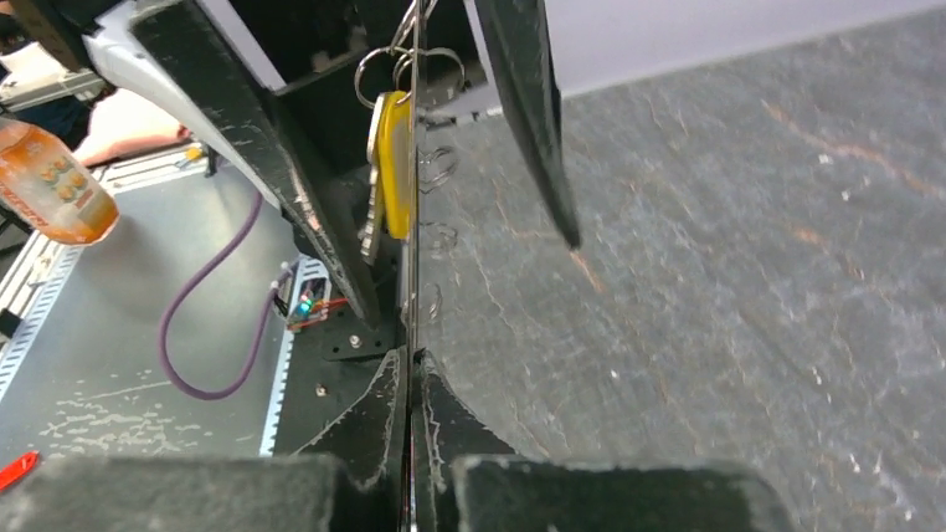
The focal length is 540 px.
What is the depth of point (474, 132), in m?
0.640
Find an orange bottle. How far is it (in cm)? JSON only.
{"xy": [30, 170], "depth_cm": 62.1}
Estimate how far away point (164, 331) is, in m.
0.526
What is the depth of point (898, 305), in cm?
37.8
